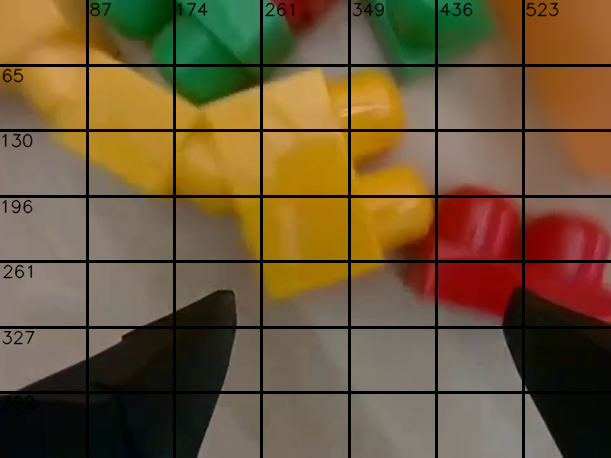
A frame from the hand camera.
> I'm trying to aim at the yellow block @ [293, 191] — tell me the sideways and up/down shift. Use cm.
left 2.3 and up 2.0
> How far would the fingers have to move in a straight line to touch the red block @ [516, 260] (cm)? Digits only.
6.7
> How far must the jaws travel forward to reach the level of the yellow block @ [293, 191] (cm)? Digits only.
3.5
